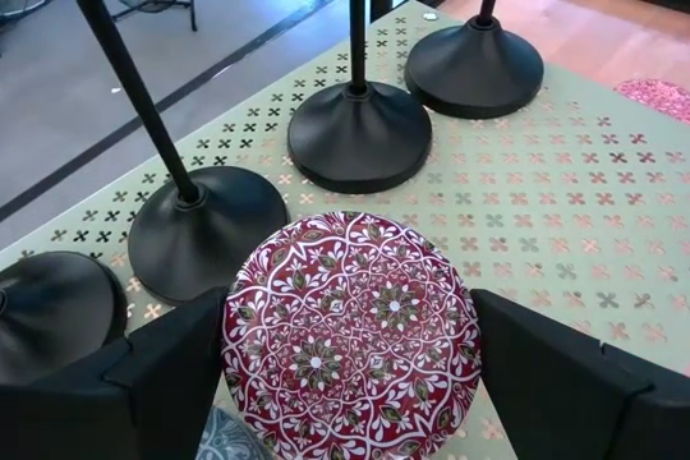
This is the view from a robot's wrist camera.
Question: Would the round red patterned dish at x=350, y=337 be too far for the gripper if its fingertips can move just 1.8 inches? Format: JSON
Answer: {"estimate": false}

Question: Is the bases at x=359, y=128 situated within 8 inches of the tips of the gripper's fingers, straight-line? Format: JSON
Answer: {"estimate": true}

